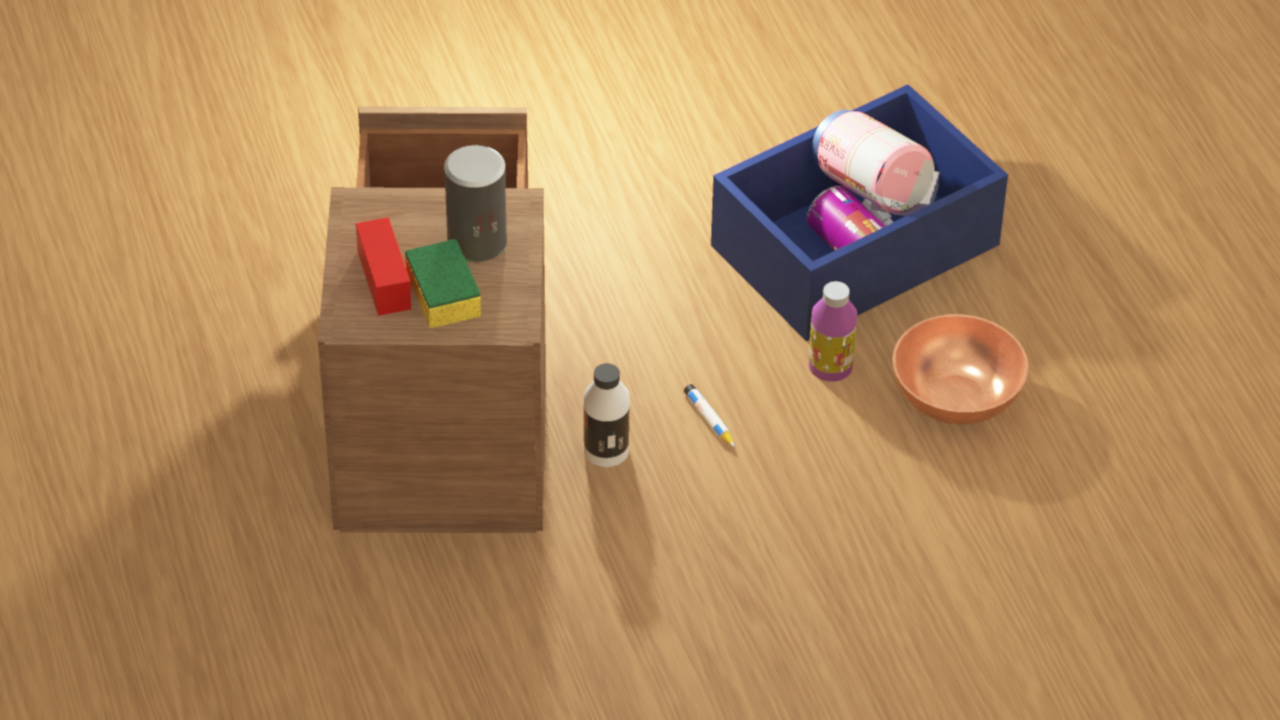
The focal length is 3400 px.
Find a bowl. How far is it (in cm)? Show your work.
Location: (959, 368)
Edge pixels: (894, 369), (1027, 369)
Size in pixels = 1027 - 894 = 133 px
Physical size ≈ 15.7 cm
Distance = focal length × physical size / size in pixels = 3400 × 15.7 / 133 = 401.4 cm
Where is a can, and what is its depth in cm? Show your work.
Location: (476, 202)
Edge pixels: (473, 146), (478, 261)
Size in pixels = √((478 - 473)² + (261 - 146)²) = 115 px
Physical size ≈ 13.1 cm
Distance = focal length × physical size / size in pixels = 3400 × 13.1 / 115 = 387.3 cm
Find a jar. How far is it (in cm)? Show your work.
Location: (873, 160)
Edge pixels: (819, 128), (926, 192)
Size in pixels = √((926 - 819)² + (192 - 128)²) = 125 px
Physical size ≈ 15.7 cm
Distance = focal length × physical size / size in pixels = 3400 × 15.7 / 125 = 427.0 cm
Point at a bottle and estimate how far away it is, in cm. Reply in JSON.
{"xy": [833, 334], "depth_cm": 400.7}
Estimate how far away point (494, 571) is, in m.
3.855
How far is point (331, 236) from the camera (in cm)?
378.4
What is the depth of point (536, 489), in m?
3.846
